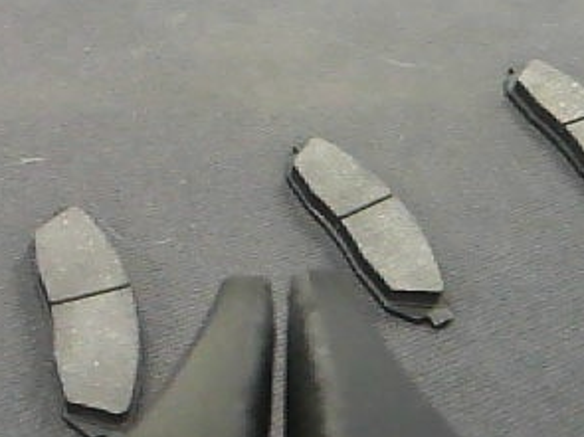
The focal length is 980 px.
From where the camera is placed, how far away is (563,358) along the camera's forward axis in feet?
1.395

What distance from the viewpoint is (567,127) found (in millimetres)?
505

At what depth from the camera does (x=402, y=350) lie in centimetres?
41.7

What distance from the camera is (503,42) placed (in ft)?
1.858

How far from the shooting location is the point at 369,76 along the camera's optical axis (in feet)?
1.742

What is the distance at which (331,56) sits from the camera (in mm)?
539

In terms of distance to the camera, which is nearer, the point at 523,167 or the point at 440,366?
the point at 440,366

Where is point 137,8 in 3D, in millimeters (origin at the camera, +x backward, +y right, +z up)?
(-546, -88, 119)

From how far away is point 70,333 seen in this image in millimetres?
389

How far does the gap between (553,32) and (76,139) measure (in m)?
0.290

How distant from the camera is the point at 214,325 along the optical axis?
112 mm

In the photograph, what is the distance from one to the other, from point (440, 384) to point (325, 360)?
318 millimetres

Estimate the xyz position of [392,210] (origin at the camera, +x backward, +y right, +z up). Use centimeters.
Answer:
(-45.2, 4.6, 0.4)

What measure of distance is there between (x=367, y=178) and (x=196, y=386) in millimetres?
369

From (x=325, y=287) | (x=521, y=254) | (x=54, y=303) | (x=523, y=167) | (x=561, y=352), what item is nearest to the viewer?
(x=325, y=287)

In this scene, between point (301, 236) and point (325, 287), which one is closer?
point (325, 287)

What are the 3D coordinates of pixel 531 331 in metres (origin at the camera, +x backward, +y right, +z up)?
(-0.433, 0.103, -0.048)

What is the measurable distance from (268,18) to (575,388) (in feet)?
0.864

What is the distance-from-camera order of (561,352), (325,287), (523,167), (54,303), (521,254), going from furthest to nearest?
(523,167) → (521,254) → (561,352) → (54,303) → (325,287)

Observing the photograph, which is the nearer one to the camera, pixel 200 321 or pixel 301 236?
pixel 200 321

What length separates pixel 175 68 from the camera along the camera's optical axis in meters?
0.517

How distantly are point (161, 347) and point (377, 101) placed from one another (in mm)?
188

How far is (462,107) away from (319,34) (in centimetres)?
9.2
